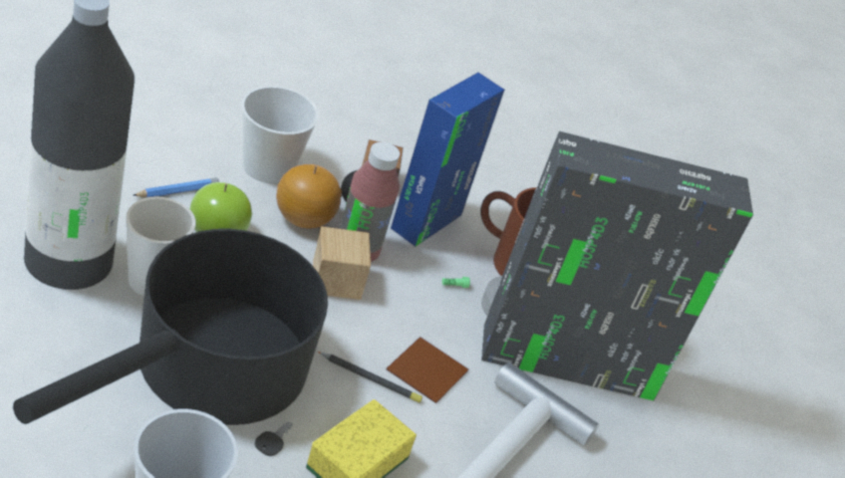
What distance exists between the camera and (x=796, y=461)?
1387 mm

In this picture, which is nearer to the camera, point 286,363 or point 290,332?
point 286,363

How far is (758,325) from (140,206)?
71.1 centimetres

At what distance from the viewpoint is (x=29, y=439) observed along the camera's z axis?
1.181 metres

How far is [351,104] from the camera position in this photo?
166.3cm

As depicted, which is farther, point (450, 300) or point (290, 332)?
point (450, 300)

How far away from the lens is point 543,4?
6.418ft

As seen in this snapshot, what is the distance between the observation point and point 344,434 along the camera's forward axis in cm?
122.1

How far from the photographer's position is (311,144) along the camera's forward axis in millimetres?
1584

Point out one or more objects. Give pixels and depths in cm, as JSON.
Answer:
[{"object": "bottle", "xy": [78, 151], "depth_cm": 120.7}, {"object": "pencil", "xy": [175, 188], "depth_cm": 145.7}]

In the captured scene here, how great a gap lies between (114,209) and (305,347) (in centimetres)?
23.8

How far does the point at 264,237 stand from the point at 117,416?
222 millimetres

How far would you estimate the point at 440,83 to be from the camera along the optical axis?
1.743m

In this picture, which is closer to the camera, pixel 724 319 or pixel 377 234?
pixel 377 234

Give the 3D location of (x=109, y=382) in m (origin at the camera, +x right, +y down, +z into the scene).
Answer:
(-0.263, 0.121, 1.122)

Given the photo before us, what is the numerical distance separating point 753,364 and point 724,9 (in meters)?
0.782

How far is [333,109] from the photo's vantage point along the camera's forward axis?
5.400 ft

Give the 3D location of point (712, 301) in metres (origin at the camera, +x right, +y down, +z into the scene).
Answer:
(0.336, 0.072, 1.547)
